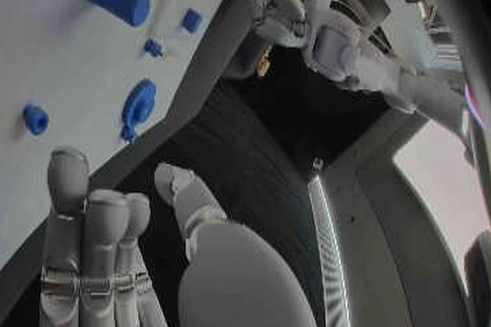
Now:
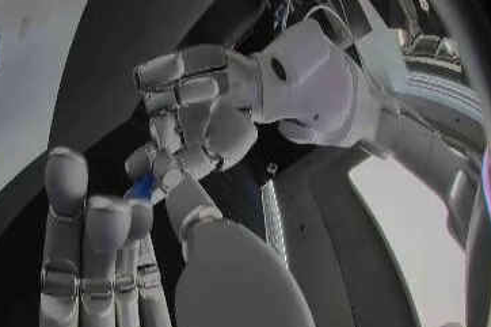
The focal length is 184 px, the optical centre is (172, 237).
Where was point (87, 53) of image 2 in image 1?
[202, 48]
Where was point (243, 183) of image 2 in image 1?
[291, 182]
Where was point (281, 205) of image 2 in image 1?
[329, 199]
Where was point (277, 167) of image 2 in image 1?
[322, 162]
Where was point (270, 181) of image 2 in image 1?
[317, 176]
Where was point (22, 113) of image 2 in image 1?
[171, 76]
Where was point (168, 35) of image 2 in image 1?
[235, 42]
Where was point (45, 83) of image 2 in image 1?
[185, 60]
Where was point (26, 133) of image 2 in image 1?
[165, 94]
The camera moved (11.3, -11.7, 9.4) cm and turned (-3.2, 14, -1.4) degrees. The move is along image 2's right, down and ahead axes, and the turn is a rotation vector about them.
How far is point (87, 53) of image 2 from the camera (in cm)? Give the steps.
Match in image 1: (202, 48)
Lens distortion: too large to triangulate
Depth by eye ≈ 18.6 cm
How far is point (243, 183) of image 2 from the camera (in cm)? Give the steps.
Match in image 1: (291, 182)
Lens distortion: too large to triangulate
Depth by eye ≈ 199.8 cm
